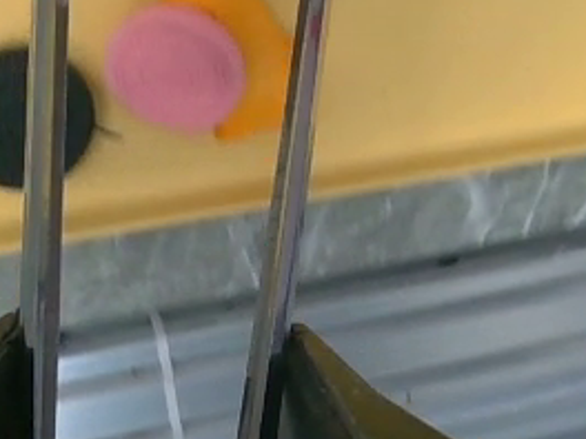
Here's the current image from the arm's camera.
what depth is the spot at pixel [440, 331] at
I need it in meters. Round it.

roughly 0.36 meters

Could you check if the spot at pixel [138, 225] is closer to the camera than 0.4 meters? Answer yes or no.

yes

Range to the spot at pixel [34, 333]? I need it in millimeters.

roughly 136 millimeters

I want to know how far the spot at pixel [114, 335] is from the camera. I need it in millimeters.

roughly 318 millimeters

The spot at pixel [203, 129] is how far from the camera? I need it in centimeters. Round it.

roughly 28 centimeters

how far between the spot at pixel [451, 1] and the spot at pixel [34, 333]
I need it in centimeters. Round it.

roughly 21 centimeters

